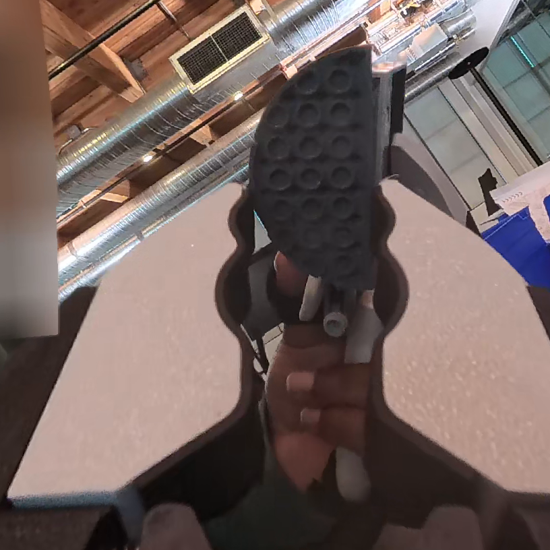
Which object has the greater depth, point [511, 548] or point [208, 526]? point [208, 526]
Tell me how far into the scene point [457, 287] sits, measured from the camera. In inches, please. 3.6
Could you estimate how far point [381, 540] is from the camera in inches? 13.6
